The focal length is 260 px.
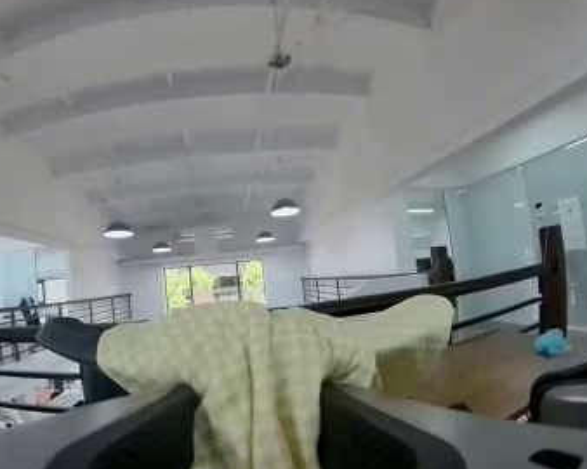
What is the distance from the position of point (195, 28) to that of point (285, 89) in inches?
60.77

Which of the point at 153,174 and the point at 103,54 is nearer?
the point at 103,54

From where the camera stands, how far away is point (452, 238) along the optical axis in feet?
15.009

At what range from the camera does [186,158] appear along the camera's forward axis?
15.089 feet

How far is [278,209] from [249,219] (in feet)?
8.370

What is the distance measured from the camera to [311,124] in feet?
15.196

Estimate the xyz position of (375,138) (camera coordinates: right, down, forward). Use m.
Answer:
(1.321, -1.522, 4.080)

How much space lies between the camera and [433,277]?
3.090 meters

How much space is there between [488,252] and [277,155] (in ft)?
14.142

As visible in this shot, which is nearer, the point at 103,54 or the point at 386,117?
the point at 103,54

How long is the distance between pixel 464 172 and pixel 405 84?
178.9 centimetres

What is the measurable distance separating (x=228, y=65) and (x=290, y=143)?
210.7 centimetres

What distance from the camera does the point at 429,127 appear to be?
2.948 meters

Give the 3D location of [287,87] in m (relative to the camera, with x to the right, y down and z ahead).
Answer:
(-0.038, -2.101, 3.554)

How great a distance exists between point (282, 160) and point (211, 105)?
7.102 ft

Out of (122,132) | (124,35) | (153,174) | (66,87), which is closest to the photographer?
(124,35)

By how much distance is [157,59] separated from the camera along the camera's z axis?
2587 mm

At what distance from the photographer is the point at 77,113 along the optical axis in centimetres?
278.1

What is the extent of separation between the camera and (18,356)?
2.562 meters

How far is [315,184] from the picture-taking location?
6.896 metres

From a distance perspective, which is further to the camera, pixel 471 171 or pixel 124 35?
pixel 471 171

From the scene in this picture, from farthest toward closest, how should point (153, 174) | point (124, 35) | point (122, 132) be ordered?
point (153, 174) > point (122, 132) > point (124, 35)

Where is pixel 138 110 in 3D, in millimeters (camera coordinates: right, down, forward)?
(-2208, -1890, 3281)
